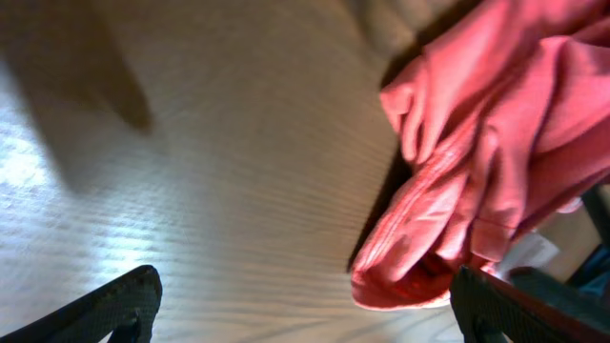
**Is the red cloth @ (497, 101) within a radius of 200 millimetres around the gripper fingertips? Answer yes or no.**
Yes

